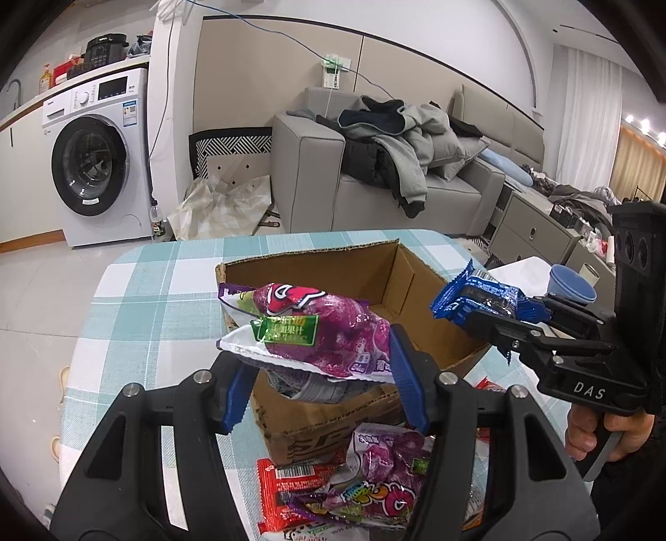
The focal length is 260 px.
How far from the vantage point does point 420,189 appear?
131.4cm

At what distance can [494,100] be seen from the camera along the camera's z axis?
2.031 m

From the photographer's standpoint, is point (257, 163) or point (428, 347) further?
point (257, 163)

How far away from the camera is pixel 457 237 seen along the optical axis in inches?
74.51

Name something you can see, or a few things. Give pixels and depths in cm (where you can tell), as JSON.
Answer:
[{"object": "blue biscuit packet", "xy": [479, 296]}, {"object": "sofa", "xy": [362, 205], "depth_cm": 144.9}, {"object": "open cardboard box", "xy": [400, 266], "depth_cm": 35.5}, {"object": "purple snack packet", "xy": [308, 329], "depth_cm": 9.4}, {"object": "table", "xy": [158, 283], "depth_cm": 38.5}, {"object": "washing machine", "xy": [96, 158]}]

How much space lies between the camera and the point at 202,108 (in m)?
1.622

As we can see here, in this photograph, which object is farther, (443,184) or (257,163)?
(257,163)

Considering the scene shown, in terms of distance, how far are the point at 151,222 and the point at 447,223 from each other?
203.0 centimetres

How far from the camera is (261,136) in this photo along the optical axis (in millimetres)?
1859

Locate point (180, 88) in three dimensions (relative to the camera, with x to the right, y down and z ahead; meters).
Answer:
(-0.878, -1.041, 1.095)

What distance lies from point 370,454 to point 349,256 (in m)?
0.230

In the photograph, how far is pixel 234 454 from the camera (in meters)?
0.206

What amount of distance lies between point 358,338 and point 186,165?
1.939 meters

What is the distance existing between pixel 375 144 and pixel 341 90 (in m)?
0.797

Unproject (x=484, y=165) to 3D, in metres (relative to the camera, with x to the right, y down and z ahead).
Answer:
(1.240, -0.754, 1.639)

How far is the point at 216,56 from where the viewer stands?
1.380m

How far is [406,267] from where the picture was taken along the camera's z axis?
0.344 meters

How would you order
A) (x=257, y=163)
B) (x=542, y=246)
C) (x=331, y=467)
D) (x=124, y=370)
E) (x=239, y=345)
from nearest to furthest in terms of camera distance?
(x=239, y=345) → (x=331, y=467) → (x=124, y=370) → (x=542, y=246) → (x=257, y=163)
